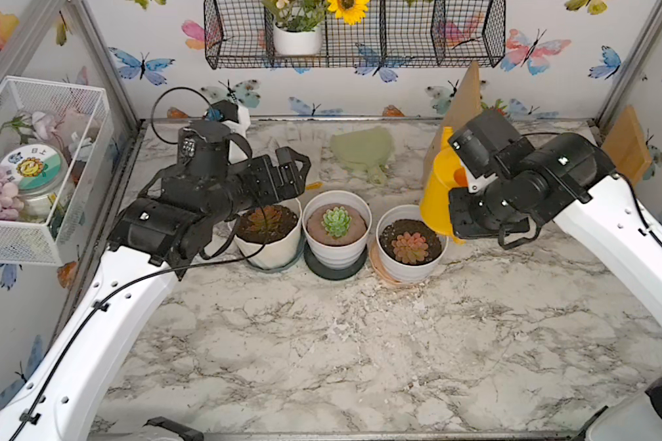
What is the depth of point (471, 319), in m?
0.916
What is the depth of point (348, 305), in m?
0.936
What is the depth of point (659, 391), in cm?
47.1
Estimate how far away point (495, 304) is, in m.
0.935
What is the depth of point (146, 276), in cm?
46.1
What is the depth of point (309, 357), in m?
0.873
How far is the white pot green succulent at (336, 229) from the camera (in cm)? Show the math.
Physical span ~ 15.2 cm
Opposite edges: (336, 189), (336, 269)
Span in the image = 269 - 189 = 80 px
Focal length ~ 500 px
Distance = focal length * physical span / span in the image = 500 * 15.2 / 80 = 95.0 cm
